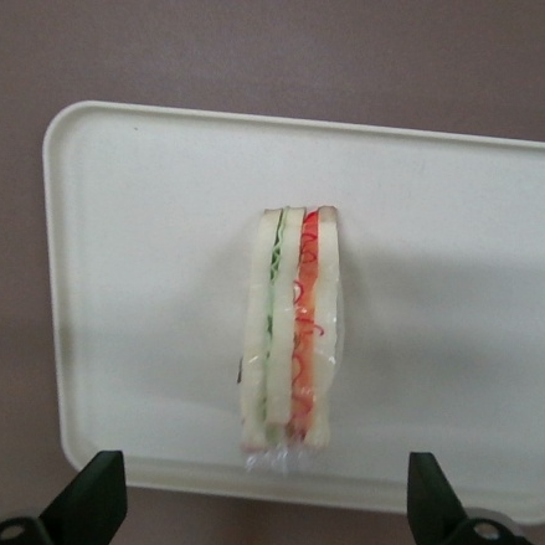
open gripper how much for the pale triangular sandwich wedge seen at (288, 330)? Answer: The real-world width of the pale triangular sandwich wedge seen at (288, 330) is close to 5.4 centimeters.
